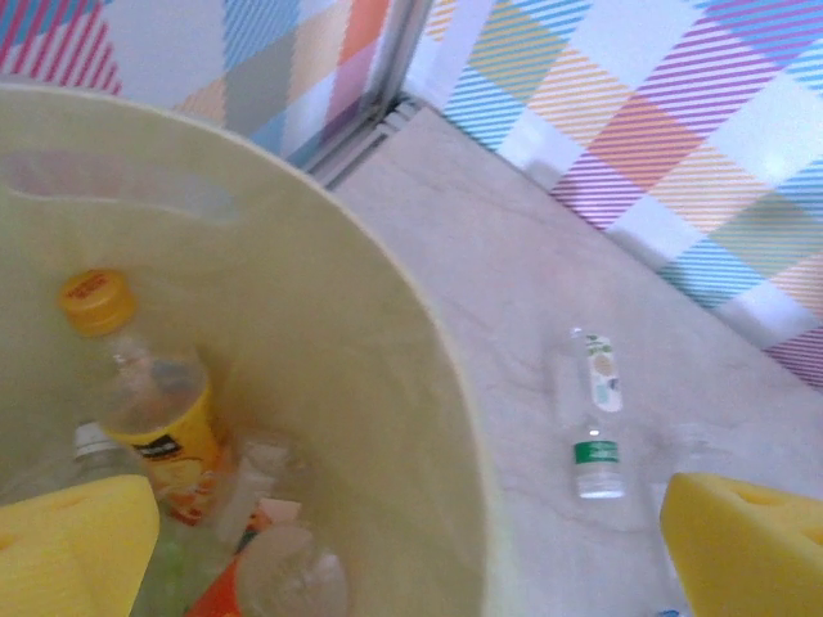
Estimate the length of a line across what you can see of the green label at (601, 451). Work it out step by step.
Actual size ≈ 3.8 cm
Edge pixels: (575, 452), (617, 451)
Apparent size = √((617 − 575)² + (452 − 451)²) = 42 px
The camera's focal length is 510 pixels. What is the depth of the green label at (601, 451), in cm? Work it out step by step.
Depth = focal length × actual size / apparent size = 510 × 3.8 / 42 = 46.1 cm
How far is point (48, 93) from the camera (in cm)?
16.4
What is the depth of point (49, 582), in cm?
6.7
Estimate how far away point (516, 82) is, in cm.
58.2
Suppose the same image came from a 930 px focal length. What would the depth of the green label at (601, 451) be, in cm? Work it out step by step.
Depth = focal length × actual size / apparent size = 930 × 3.8 / 42 = 84.1 cm
